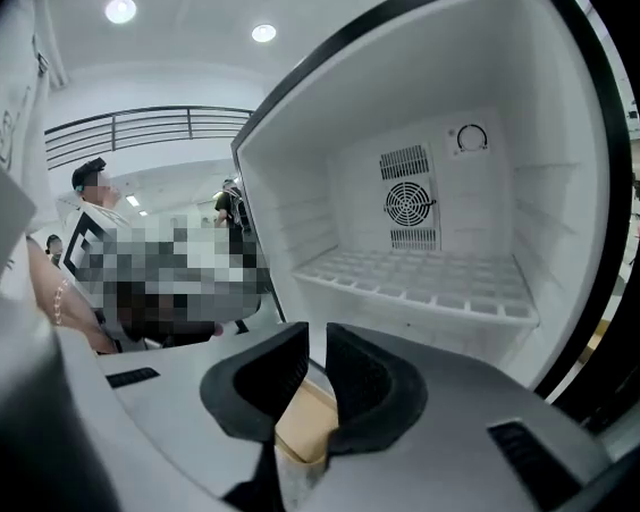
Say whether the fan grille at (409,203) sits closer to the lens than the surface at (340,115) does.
nope

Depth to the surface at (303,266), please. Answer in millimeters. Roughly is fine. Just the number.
353

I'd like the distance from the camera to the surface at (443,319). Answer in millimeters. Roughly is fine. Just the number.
305

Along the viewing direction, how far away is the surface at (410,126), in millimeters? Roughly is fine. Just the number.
224

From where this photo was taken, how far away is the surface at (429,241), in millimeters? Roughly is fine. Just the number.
288

